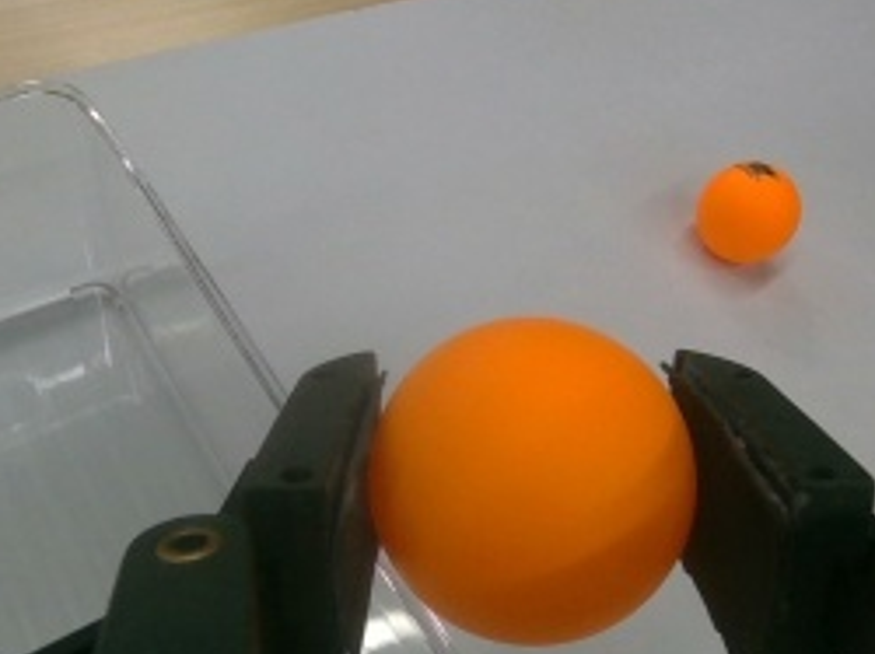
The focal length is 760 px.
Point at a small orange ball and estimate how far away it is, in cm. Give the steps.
Position in the image: (747, 218)
Edges: (714, 177), (781, 244)
Apparent size = sqrt((781 - 714)**2 + (244 - 177)**2) = 95 px
True size ~ 3.7 cm
Distance from the camera = focal length * true size / apparent size = 760 * 3.7 / 95 = 29.6 cm
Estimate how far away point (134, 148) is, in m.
0.289
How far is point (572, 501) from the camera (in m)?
0.071
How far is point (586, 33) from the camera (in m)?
0.400
